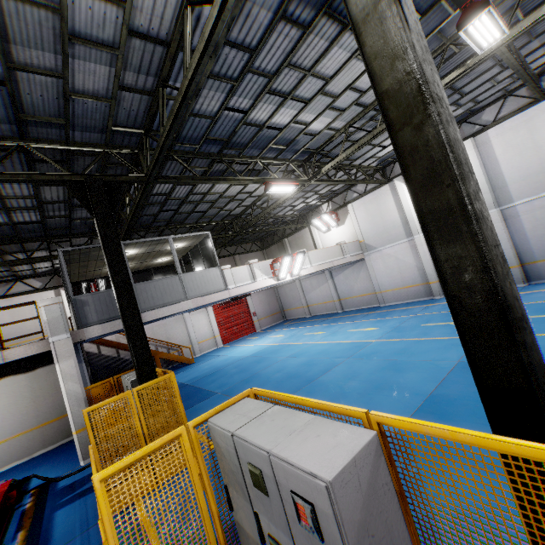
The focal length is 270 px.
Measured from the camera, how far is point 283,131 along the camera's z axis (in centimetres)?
1031

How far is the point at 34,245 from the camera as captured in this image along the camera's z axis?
13.7 metres

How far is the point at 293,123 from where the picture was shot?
32.7 feet

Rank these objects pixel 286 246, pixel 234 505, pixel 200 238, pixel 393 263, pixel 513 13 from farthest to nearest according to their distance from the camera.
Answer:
pixel 286 246 > pixel 393 263 > pixel 200 238 > pixel 513 13 > pixel 234 505

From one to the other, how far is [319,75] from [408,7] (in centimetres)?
655

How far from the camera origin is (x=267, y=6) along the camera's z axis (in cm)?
568

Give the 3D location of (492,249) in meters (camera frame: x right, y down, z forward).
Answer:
(1.82, -0.19, 2.26)

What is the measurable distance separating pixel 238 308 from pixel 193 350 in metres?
5.81

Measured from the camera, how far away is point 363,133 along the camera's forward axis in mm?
12570

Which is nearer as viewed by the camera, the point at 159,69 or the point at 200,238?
the point at 159,69

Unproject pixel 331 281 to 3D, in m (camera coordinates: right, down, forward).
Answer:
(5.07, 0.77, 23.34)

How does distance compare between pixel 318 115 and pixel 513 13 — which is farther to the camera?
pixel 318 115

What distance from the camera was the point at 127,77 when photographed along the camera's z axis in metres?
6.30

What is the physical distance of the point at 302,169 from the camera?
13484 mm

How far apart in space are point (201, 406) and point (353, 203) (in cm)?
1669

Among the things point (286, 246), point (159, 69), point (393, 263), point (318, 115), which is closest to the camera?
point (159, 69)

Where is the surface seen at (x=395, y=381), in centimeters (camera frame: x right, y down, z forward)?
(352, 311, 780)

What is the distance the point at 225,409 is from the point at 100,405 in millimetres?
4157

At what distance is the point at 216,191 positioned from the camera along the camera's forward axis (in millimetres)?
13930

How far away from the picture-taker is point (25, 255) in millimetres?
14547

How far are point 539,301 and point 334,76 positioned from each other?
11395mm

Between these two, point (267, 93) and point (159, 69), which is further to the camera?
point (267, 93)

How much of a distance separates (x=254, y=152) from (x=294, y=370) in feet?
30.5
